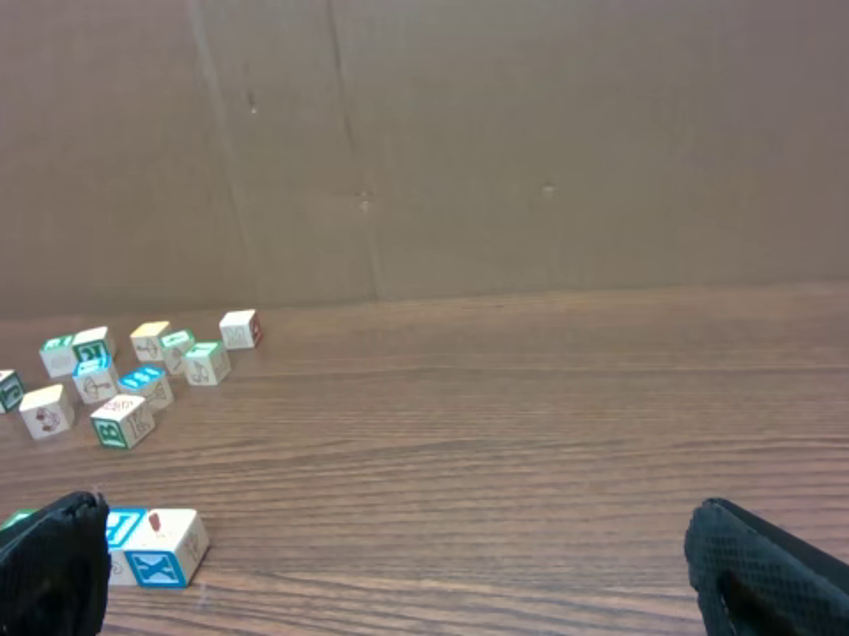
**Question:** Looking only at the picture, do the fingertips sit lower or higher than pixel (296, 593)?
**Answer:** Higher

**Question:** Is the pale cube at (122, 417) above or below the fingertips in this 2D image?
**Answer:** Above

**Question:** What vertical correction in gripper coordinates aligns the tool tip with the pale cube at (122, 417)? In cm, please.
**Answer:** Down 18.3cm

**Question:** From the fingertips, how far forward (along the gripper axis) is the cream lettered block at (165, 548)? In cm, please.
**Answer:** 15.7cm

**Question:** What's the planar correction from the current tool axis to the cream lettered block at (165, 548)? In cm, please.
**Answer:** Left 13.6cm / down 17.3cm

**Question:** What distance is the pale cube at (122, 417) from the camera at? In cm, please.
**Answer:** 44.0cm

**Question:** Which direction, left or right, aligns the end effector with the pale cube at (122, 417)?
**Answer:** Left

